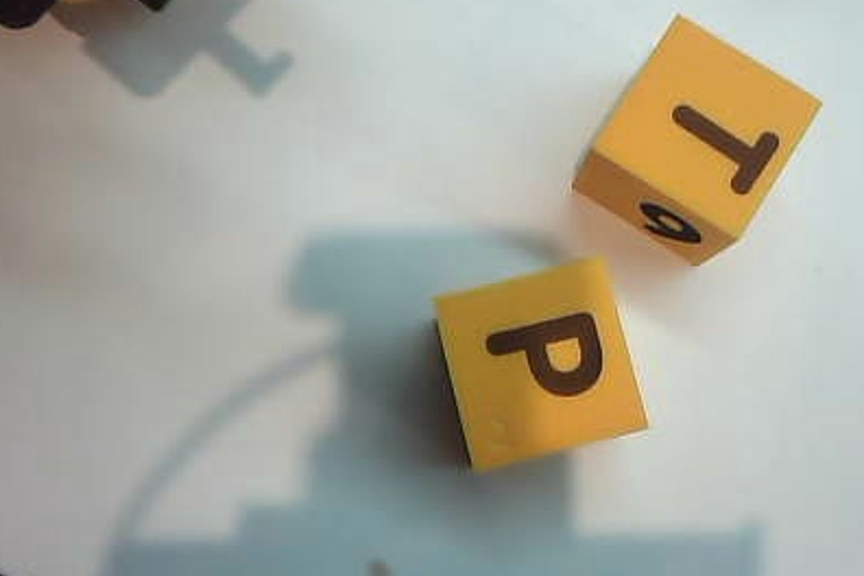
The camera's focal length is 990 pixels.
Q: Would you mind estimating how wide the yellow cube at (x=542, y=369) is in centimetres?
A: 4.9
